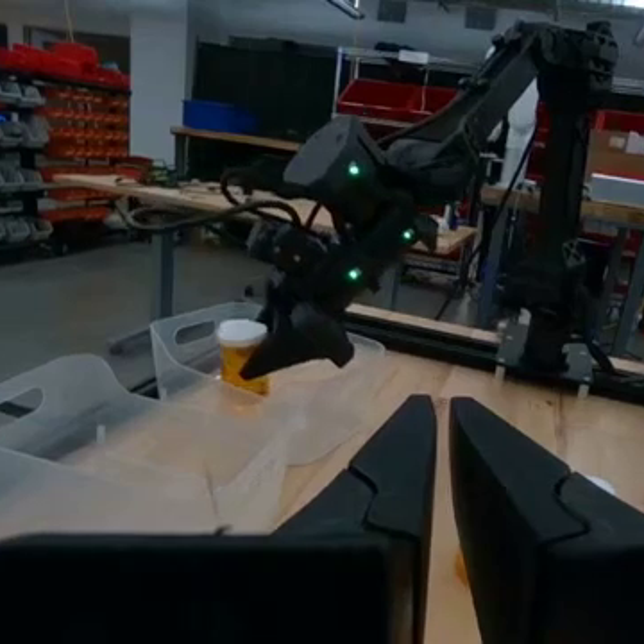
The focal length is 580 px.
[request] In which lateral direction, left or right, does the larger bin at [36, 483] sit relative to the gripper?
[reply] Left.
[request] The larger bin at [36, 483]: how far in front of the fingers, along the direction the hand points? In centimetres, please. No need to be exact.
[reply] 18 centimetres.
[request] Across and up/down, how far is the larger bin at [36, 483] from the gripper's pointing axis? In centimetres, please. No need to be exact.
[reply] 22 centimetres left, then 14 centimetres down.
